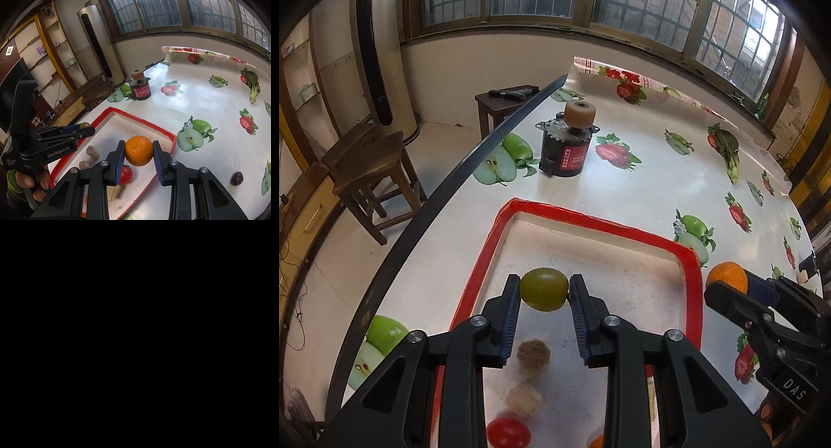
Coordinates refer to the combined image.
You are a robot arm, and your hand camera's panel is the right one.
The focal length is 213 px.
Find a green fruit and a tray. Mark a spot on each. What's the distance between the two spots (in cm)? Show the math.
Green fruit: at (544, 288), depth ≈ 10.8 cm
Tray: at (486, 248), depth ≈ 16.7 cm
Difference across the image ≈ 4.9 cm
Depth difference = 16.7 − 10.8 = 5.9 cm
Straight-line distance = √(difference across the image² + depth difference²) = √(4.9² + 5.9²) = 7.7 cm
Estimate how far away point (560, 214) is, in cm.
19.7
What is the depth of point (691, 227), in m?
0.240
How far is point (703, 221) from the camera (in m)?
0.248
